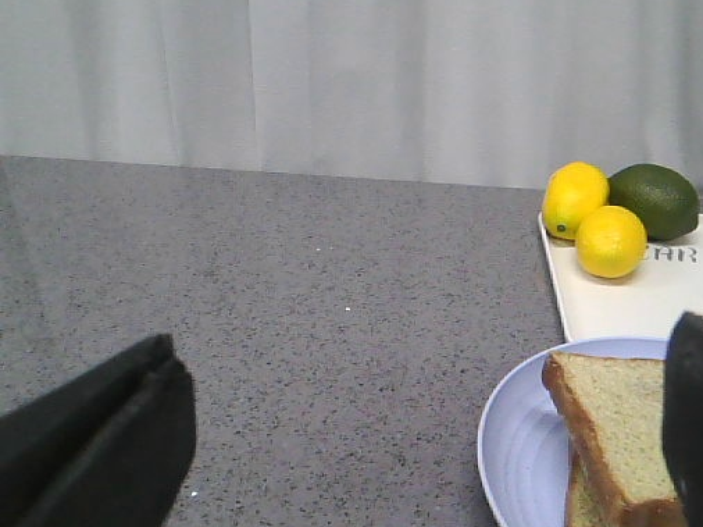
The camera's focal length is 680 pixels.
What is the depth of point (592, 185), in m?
0.62
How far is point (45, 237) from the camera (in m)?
0.60
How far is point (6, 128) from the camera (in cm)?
75.0
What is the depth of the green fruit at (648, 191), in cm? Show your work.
True span ≈ 8.3 cm
Edges: (624, 169), (691, 229)
Span in the image = √((691 − 624)² + (229 − 169)²) = 90 px
Depth = focal length × true span ÷ span in the image = 680 × 8.3 ÷ 90 = 62.7 cm
